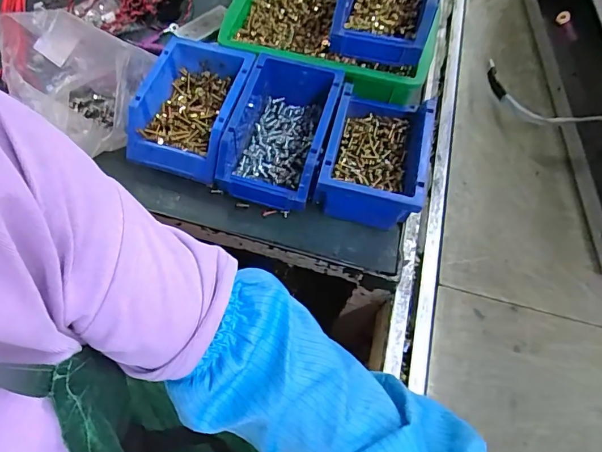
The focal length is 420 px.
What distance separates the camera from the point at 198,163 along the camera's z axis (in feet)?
1.503

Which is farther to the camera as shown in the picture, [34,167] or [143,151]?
[143,151]

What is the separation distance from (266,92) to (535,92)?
0.382 meters

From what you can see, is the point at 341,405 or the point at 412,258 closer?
the point at 341,405

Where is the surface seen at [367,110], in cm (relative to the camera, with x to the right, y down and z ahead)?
(7.7, -14.0, 53.1)

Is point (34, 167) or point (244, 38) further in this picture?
point (244, 38)

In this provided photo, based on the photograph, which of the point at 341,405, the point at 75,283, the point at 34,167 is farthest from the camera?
the point at 341,405

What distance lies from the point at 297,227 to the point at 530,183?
0.971 ft

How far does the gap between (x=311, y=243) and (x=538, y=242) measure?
25.9 centimetres

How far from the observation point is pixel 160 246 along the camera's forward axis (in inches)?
9.43

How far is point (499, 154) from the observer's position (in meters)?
0.571

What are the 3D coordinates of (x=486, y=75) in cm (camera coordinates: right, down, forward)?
(23.9, -19.8, 59.8)

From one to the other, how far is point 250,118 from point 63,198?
0.372 meters

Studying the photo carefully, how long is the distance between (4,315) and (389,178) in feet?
1.304

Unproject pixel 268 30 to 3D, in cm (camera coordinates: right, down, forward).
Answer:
(-4.4, -25.4, 55.5)

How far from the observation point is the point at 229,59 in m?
0.498

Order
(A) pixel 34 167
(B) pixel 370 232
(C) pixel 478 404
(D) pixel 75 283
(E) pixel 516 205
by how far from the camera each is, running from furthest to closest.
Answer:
(E) pixel 516 205 → (B) pixel 370 232 → (C) pixel 478 404 → (D) pixel 75 283 → (A) pixel 34 167

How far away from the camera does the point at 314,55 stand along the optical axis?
1.729ft

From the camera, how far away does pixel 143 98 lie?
1.517 ft

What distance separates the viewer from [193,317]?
0.239 metres

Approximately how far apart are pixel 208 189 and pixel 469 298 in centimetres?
30.8

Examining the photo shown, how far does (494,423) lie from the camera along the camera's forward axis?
0.421 metres

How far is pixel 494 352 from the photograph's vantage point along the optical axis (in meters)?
0.453
